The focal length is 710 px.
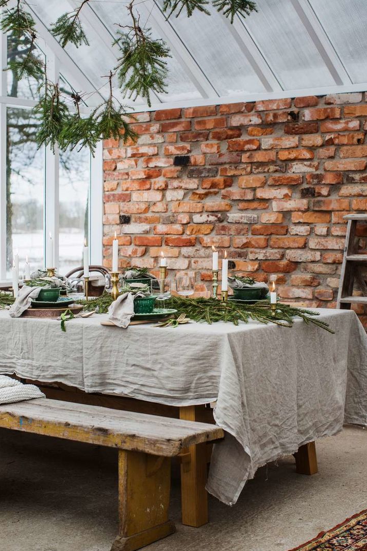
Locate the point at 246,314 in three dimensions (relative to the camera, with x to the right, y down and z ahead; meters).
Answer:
(0.27, 0.17, 3.04)

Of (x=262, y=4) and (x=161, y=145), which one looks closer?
(x=262, y=4)

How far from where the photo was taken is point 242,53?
494 centimetres

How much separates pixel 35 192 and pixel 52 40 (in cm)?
120

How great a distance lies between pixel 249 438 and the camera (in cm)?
272

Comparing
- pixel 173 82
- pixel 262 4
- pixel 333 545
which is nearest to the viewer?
pixel 333 545

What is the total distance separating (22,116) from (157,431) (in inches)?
143

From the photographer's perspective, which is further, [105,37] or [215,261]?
[105,37]

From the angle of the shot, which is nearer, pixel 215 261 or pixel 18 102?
pixel 215 261

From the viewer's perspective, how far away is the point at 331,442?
13.3ft

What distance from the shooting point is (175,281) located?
3235mm

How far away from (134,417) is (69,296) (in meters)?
1.21

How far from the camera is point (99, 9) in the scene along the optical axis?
17.2ft

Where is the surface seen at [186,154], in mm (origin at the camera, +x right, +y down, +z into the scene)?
(22, -923, 5415)

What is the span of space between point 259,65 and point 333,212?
1.13 meters

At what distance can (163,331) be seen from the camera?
280 cm

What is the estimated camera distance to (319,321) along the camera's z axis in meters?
3.10

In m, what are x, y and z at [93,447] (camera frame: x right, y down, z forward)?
(-0.50, 0.94, 3.92)

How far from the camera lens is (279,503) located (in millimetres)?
3008

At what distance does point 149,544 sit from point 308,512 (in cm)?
72

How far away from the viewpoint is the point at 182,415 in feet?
9.30

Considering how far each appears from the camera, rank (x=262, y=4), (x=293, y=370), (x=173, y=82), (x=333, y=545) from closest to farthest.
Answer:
1. (x=333, y=545)
2. (x=293, y=370)
3. (x=262, y=4)
4. (x=173, y=82)

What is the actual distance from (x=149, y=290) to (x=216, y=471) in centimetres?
96
